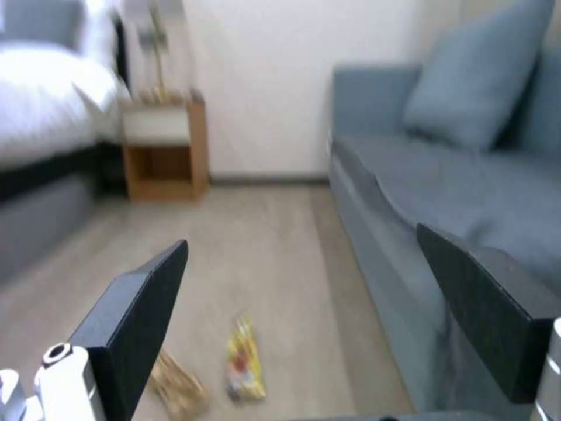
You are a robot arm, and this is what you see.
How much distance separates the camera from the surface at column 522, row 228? Maybe 0.466 m.
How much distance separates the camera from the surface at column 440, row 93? Maybe 1.276 m.
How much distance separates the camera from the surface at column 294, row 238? Maybe 1.277 m.
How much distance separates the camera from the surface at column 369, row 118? Maybe 1.692 m.
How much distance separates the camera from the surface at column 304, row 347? Maybe 0.736 m.
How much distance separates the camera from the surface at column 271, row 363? Maybe 0.693 m.
